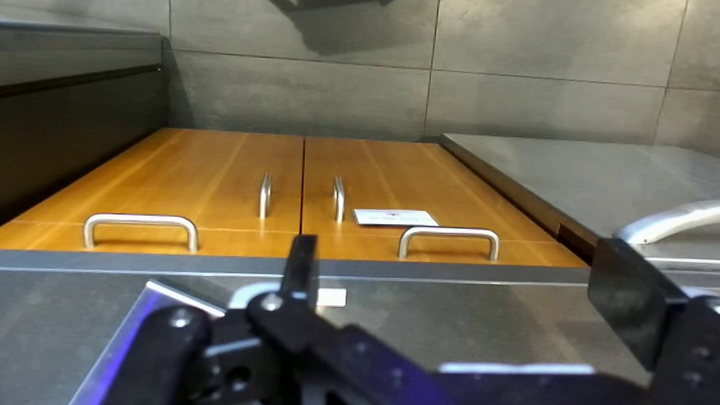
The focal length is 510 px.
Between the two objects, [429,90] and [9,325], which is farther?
[429,90]

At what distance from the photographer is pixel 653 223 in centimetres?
52.5

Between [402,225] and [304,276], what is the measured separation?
0.477 meters

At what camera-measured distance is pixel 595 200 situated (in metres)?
0.662

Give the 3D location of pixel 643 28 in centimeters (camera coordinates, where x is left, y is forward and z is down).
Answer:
(-67.3, 120.9, -41.4)

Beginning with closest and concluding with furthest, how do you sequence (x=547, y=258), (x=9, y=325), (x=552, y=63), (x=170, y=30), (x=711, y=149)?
(x=9, y=325) < (x=547, y=258) < (x=170, y=30) < (x=552, y=63) < (x=711, y=149)

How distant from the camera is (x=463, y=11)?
1.160 metres

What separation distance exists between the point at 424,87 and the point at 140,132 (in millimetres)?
629

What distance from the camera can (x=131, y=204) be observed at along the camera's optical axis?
0.618 m

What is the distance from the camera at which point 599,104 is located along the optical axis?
1254mm

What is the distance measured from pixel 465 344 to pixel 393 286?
0.286 feet

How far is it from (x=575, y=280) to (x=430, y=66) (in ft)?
2.772

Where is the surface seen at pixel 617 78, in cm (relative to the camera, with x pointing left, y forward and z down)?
(-62.8, 124.0, -30.1)

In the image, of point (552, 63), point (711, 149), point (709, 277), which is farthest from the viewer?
point (711, 149)

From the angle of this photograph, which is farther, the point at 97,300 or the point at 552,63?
the point at 552,63

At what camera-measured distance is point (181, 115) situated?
46.48 inches

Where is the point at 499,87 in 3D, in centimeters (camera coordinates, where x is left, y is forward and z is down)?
(-33.3, 121.8, -27.5)

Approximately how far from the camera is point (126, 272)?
1.280ft

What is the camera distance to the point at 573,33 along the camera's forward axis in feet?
3.931

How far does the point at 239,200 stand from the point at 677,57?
1148 mm

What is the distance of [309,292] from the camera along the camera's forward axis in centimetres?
12.6

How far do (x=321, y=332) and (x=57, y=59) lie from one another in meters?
0.695

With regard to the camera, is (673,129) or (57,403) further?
(673,129)
